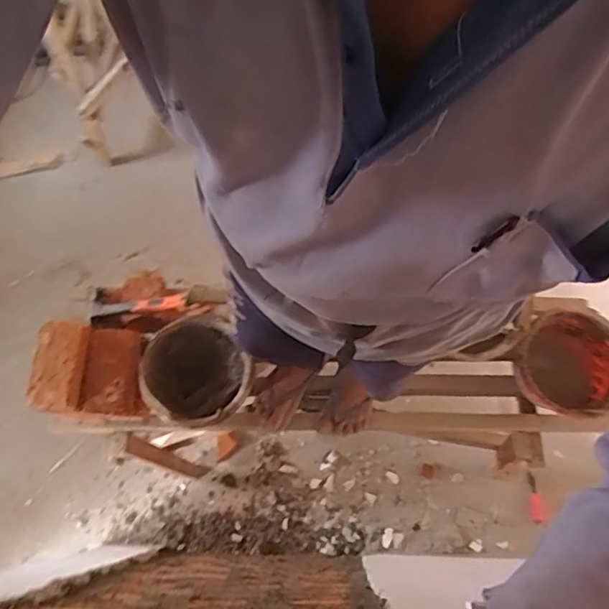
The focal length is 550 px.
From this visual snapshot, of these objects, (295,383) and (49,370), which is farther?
(295,383)

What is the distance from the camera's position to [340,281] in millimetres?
346

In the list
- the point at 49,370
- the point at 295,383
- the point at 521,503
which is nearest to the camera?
the point at 49,370

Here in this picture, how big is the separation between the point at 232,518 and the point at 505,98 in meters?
2.04

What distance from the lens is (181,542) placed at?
200.0 cm

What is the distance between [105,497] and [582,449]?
1.72 metres

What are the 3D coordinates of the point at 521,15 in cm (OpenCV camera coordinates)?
(7.0, -9.3, 17.7)

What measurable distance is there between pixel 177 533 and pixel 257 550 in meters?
0.30

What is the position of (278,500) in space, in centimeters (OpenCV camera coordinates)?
(-9.7, 72.7, 203.7)

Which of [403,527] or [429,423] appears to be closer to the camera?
[429,423]

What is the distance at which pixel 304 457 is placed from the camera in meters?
2.08

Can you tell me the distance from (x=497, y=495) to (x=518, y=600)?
1828mm

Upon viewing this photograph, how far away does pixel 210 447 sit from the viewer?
2.09m

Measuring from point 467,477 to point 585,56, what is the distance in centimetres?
198.7

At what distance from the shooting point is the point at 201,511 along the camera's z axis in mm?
2035

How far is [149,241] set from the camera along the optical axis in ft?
8.00

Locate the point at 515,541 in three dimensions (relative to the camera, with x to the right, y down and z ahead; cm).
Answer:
(73.5, 82.8, 191.9)

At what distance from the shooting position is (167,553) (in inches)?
72.66

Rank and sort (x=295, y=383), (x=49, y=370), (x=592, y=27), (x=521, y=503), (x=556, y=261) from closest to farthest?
(x=592, y=27) → (x=556, y=261) → (x=49, y=370) → (x=295, y=383) → (x=521, y=503)

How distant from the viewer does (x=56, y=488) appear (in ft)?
6.74

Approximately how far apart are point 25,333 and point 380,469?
147.2 centimetres

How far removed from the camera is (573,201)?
0.24 metres

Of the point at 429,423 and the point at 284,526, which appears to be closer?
the point at 429,423
